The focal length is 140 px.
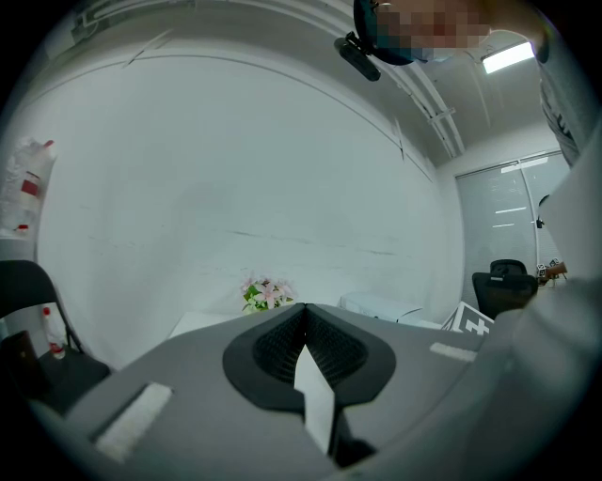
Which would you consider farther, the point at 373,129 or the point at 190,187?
the point at 373,129

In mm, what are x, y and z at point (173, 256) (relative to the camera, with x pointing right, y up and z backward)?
(-440, -62, -385)

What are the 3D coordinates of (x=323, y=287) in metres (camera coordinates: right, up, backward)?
(0.095, -0.225, -0.623)

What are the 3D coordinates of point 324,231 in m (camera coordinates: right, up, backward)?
(0.100, 0.033, -0.649)

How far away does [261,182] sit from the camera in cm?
54.2

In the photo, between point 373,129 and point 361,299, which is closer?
point 361,299

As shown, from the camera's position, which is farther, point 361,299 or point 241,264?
point 361,299

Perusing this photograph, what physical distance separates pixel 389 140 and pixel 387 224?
0.90 meters

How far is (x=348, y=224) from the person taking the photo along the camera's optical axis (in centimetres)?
71.7

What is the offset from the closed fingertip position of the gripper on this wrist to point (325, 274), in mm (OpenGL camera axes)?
(101, -113, -526)

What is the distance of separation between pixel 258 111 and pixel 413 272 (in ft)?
5.09

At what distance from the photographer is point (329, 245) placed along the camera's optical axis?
656 millimetres

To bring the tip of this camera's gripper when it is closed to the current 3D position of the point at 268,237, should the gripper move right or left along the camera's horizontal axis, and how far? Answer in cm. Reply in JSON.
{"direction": "left", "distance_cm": 13.8}

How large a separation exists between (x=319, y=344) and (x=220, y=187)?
0.56 meters

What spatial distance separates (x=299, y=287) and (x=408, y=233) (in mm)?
1009

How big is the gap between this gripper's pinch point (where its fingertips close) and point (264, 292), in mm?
301

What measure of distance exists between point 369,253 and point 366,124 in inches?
41.28

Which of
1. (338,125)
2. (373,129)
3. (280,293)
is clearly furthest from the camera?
(373,129)

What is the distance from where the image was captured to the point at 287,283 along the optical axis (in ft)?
1.82

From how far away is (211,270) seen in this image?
0.44 metres

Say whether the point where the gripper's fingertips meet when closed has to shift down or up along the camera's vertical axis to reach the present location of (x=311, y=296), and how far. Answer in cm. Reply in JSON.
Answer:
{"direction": "down", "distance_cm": 20.1}

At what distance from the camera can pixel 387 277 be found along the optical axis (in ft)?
2.73

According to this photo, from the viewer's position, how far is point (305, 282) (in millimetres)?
588

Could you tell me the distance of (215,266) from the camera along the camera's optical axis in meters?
0.45

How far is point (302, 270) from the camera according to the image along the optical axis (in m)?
0.59

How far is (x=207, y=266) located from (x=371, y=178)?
1.01 metres

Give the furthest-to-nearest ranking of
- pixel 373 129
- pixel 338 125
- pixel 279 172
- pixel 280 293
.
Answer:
pixel 373 129 → pixel 338 125 → pixel 279 172 → pixel 280 293
